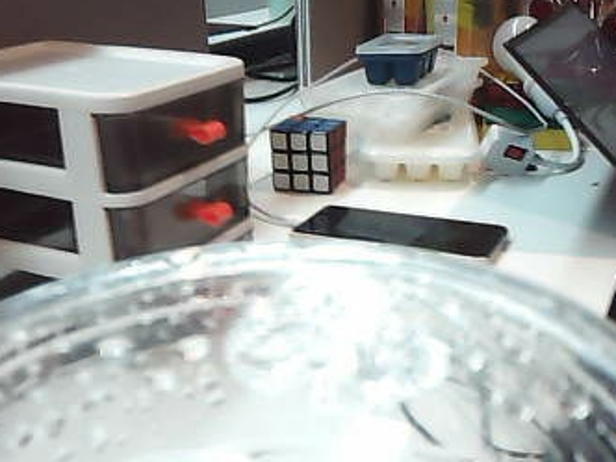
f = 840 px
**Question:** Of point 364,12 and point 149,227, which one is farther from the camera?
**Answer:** point 364,12

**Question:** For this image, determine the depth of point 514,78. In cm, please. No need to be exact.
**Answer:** 99 centimetres

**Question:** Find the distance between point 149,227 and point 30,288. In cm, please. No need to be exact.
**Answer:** 10 centimetres

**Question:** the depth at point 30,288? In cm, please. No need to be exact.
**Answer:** 53 centimetres

